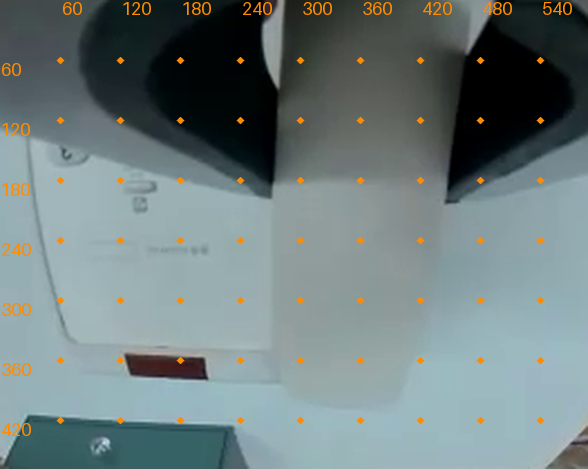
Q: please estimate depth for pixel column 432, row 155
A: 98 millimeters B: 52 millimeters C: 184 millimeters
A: A
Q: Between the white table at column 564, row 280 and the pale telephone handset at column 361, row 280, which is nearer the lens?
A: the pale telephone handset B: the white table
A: A
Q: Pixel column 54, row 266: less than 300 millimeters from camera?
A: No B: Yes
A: B
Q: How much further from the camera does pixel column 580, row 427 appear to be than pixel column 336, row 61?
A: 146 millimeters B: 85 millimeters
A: A
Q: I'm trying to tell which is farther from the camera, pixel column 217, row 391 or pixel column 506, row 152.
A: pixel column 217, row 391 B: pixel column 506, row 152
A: A
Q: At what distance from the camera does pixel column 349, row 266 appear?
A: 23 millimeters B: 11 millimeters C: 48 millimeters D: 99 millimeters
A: D
